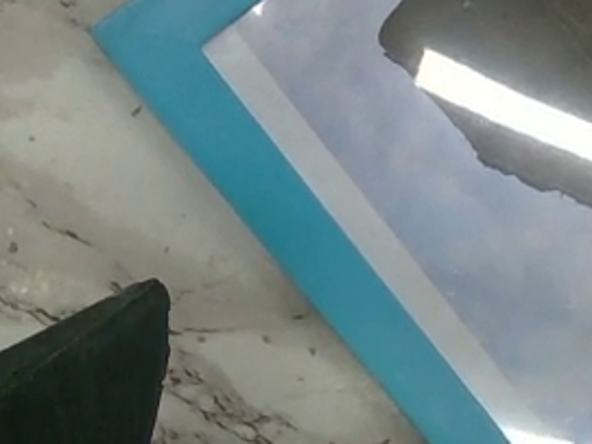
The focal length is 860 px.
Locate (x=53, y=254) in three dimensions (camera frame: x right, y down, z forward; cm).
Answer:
(-6.8, 0.9, 26.2)

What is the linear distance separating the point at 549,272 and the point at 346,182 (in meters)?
0.073

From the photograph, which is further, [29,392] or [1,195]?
[1,195]

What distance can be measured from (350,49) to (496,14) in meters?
0.047

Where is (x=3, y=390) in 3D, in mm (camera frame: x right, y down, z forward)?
(-32, 19, 104)

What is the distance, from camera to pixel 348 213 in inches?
10.19

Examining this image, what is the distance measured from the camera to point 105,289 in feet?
0.871

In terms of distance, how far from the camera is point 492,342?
269 millimetres

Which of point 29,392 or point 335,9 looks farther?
point 335,9

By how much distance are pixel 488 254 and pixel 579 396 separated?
0.196 ft

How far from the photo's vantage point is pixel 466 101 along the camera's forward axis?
0.258 meters

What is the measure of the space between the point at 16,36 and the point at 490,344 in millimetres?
166

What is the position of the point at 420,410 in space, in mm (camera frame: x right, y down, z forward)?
(39, 58, 265)

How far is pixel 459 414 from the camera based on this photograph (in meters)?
0.267

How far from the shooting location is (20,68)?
25.4 cm

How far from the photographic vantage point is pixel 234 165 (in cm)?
25.1

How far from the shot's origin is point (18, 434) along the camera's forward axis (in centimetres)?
10.7

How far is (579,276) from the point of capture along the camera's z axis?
27.0cm

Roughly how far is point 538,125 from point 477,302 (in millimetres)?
59

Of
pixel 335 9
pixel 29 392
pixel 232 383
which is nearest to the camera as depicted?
pixel 29 392

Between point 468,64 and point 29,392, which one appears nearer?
point 29,392

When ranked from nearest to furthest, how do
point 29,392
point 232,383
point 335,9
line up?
point 29,392, point 335,9, point 232,383

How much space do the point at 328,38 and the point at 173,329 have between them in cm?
9.8
